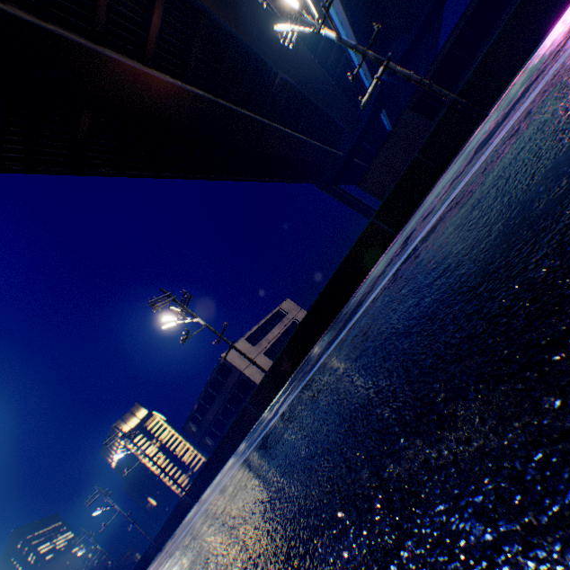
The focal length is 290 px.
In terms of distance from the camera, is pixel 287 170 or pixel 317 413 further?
pixel 287 170

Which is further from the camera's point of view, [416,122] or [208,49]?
[416,122]

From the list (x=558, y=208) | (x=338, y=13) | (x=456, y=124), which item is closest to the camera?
(x=558, y=208)

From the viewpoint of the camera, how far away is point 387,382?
1.79 m

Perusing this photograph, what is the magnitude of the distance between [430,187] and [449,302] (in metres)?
11.4

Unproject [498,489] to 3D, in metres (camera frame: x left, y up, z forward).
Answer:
(-0.50, -0.48, 0.67)

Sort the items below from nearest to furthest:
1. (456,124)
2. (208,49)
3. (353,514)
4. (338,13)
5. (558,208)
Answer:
(353,514) → (558,208) → (456,124) → (208,49) → (338,13)

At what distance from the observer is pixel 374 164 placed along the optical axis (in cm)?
2124

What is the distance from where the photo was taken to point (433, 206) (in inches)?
251

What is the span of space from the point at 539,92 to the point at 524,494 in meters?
4.99

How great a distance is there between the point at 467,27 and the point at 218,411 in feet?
136

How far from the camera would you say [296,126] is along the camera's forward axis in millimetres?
29946

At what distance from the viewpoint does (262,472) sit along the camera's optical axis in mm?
3832

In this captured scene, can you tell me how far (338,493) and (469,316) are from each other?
3.52 feet

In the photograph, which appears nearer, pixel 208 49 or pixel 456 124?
pixel 456 124

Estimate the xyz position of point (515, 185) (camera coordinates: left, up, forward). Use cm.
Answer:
(-164, 71, 205)

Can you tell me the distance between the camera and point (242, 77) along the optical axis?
1929cm

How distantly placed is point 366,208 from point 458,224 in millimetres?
46285

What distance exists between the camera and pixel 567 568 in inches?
18.5

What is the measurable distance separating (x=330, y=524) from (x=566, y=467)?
106 cm

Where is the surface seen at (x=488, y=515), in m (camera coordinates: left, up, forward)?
(-0.46, -0.52, 0.65)

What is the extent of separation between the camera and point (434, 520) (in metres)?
0.78

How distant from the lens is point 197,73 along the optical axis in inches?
636
